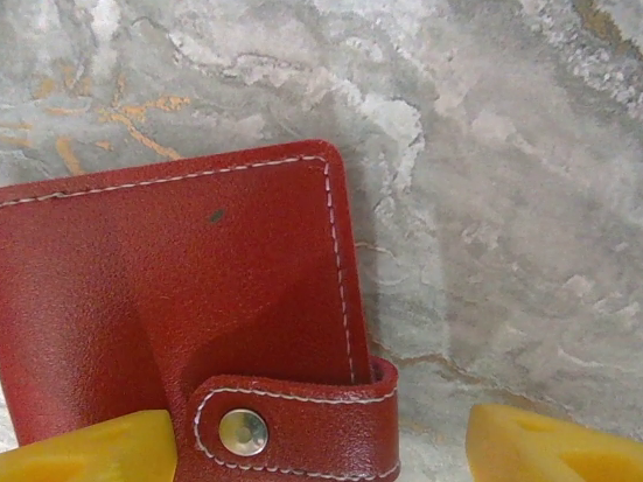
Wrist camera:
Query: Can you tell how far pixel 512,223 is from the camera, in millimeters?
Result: ~92 mm.
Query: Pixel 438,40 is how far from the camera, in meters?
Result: ~0.087 m.
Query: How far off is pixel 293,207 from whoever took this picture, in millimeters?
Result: ~81 mm.
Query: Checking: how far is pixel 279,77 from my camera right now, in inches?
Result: ~3.6 in.
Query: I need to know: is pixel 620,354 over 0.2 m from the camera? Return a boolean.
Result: False
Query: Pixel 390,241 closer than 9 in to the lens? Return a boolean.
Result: True
